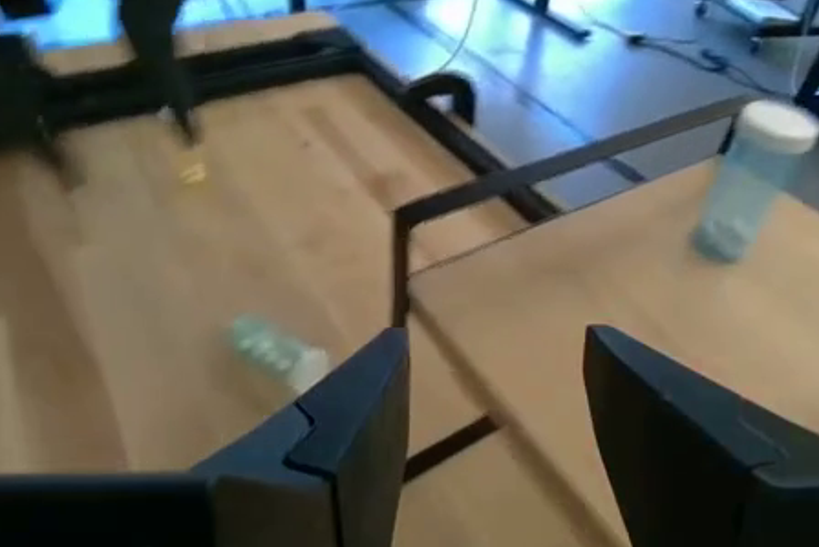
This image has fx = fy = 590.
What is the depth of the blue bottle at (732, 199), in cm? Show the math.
Real span ≈ 6.6 cm
Edge pixels: (700, 253), (790, 106)
Span in the image = √((790 - 700)² + (253 - 106)²) = 172 px
Distance = focal length · real span / span in the image = 590 · 6.6 / 172 = 22.6 cm
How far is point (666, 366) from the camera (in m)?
0.086
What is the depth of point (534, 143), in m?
2.230
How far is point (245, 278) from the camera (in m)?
0.415
